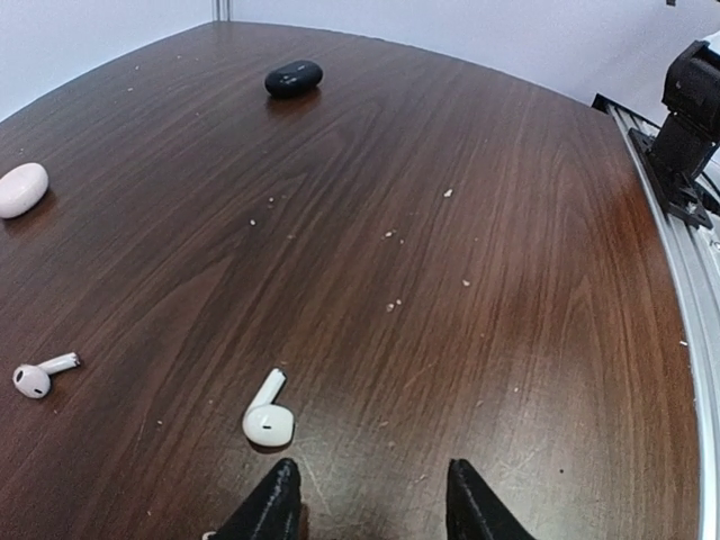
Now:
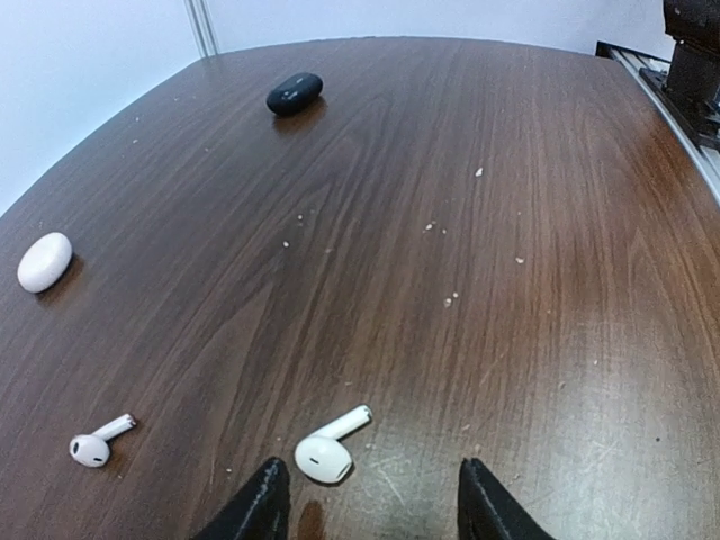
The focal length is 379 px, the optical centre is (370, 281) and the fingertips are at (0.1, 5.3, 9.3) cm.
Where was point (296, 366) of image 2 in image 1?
[239, 337]
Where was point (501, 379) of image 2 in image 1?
[424, 387]
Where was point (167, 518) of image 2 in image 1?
[94, 457]
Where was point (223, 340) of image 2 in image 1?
[176, 300]
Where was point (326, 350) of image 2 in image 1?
[270, 328]
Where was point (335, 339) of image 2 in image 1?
[280, 319]
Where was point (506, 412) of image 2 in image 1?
[424, 417]
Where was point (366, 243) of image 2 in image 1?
[326, 237]
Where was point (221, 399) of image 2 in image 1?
[164, 355]
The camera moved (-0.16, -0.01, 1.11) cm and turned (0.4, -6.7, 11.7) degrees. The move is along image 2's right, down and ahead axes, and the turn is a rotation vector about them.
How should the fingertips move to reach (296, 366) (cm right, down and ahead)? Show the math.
In image 1: (239, 337)
Lens distortion: small
Without the rotation = (239, 337) rotated by (-0.4, 6.7, -11.7) degrees = (300, 358)
Disparity in y = 358 - 366 = -8 px, too small to triangulate
Depth ≈ 14.8 cm
Right of the camera = (x - centre x) · depth / focal length = (296 - 370) · 14.8 / 379 = -2.9 cm
Down from the camera = (y - centre y) · depth / focal length = (366 - 281) · 14.8 / 379 = 3.3 cm
Offset = (right, down, depth) - fingertips = (-2.9, 3.3, 14.8) - (0.1, 5.3, 9.3) = (-3.0, -2.0, 5.5) cm
Would closing now pinch that exact spot? no
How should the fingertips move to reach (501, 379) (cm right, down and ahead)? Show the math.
In image 1: (424, 387)
Lens distortion: small
Without the rotation = (424, 387) rotated by (-0.4, 6.7, -11.7) degrees = (492, 375)
Disparity in x = 492 - 501 = -9 px, too small to triangulate
Depth ≈ 13.5 cm
Right of the camera ≈ 5.0 cm
Down from the camera ≈ 3.7 cm
Offset = (right, down, depth) - fingertips = (5.0, 3.7, 13.5) - (0.1, 5.3, 9.3) = (4.9, -1.6, 4.2) cm
Would closing now pinch that exact spot? no
